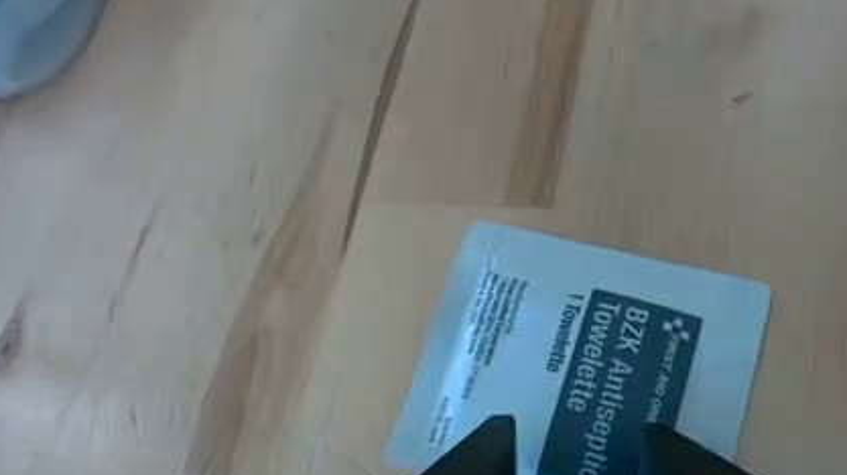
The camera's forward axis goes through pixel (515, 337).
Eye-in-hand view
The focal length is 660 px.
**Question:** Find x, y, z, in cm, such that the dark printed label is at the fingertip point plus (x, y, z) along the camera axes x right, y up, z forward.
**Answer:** (0.2, 1.1, 0.8)

